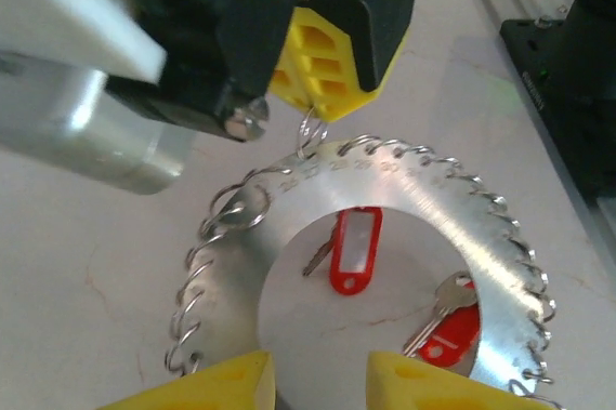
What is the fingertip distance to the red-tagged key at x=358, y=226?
0.102 m
